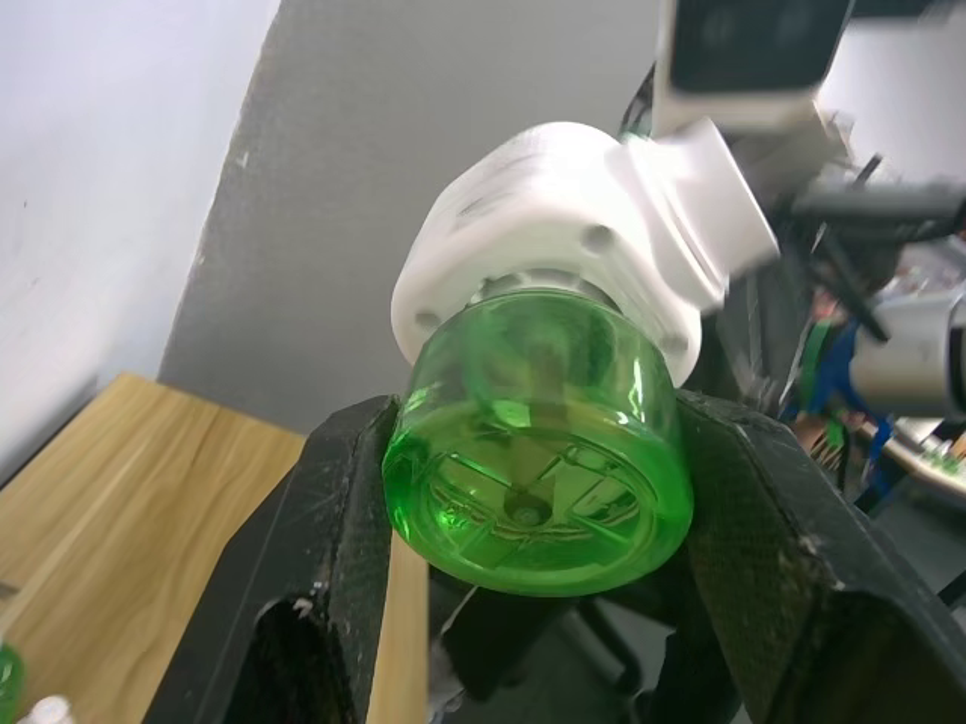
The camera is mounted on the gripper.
**The green bottle seen at (535, 471) — depth, in inches? Write numbers in words.**
Three inches

**Please check if the green bottle seen at (535, 471)'s width goes beyond 0.7 inches. True or false?**
True

